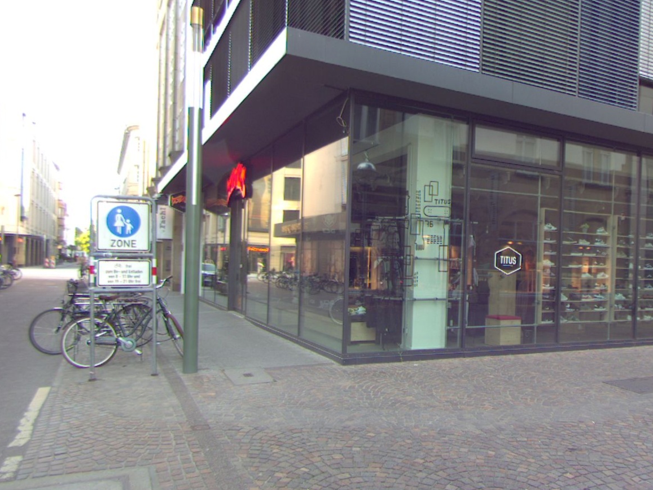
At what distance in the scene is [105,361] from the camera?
24.1 feet

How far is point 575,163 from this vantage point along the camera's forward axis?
33.2ft

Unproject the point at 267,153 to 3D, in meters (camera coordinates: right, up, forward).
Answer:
(-1.34, 2.10, 13.77)

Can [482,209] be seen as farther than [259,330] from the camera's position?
Yes

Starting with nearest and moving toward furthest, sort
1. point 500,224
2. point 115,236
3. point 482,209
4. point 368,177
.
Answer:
point 115,236, point 368,177, point 500,224, point 482,209

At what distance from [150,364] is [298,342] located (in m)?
2.79

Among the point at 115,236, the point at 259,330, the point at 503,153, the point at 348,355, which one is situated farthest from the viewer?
the point at 259,330

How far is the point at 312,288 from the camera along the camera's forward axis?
2996 centimetres

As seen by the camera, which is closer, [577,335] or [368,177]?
[577,335]

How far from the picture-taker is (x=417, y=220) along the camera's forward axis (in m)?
8.94

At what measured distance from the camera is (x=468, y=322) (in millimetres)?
10479

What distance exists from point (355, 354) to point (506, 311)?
13.3 ft

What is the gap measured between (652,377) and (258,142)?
29.3 ft

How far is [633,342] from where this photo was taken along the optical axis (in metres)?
10.00

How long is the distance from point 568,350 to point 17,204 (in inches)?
2681

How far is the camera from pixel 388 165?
13.8 metres

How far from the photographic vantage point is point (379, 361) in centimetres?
804

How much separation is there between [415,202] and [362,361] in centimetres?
260

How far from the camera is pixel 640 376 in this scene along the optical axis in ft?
23.2

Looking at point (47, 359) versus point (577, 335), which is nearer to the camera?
point (47, 359)

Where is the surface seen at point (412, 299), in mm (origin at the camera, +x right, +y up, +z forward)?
(1407, -850, 8908)

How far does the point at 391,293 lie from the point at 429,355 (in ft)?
3.93

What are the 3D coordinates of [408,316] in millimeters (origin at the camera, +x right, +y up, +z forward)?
(1336, -1121, 8910)
